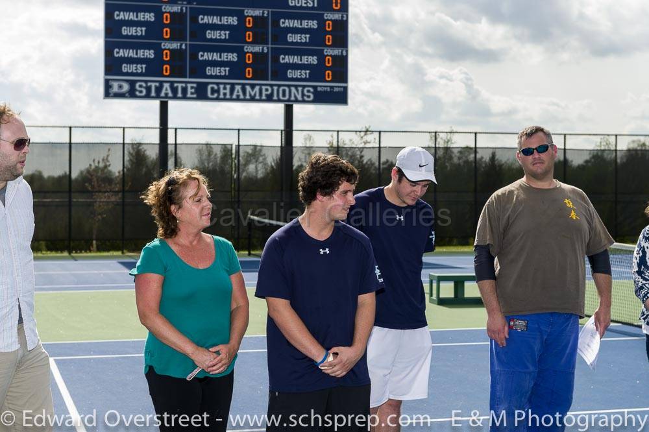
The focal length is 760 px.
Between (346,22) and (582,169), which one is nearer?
(346,22)

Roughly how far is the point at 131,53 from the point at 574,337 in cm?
1686

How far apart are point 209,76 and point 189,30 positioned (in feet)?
4.08

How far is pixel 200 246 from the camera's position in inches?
155

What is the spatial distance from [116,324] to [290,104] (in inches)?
437

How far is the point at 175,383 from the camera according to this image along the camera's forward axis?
3723mm

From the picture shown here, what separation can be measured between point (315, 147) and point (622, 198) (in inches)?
425

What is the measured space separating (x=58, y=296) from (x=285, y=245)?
36.2ft

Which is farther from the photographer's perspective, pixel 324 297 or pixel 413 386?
pixel 413 386

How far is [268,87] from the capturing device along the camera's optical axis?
20.2 m

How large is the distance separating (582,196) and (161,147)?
18.3 metres

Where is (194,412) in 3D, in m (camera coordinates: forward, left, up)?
(3.72, 0.63, -0.96)

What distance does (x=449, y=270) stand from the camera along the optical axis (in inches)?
705

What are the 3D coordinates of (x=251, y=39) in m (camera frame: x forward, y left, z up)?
(19.86, 1.90, 4.59)

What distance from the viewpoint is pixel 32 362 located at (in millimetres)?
3713

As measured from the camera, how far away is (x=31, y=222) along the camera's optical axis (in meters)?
3.75

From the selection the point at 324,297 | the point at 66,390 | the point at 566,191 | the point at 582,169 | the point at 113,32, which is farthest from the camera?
the point at 582,169

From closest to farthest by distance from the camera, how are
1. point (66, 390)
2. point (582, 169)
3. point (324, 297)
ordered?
point (324, 297), point (66, 390), point (582, 169)

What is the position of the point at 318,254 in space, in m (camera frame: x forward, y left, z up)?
(3.60, 0.03, -0.18)

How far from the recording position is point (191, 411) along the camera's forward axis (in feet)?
12.2

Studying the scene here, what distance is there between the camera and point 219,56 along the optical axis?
19.8 meters

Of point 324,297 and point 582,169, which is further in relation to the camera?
point 582,169

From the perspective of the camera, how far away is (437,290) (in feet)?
41.7
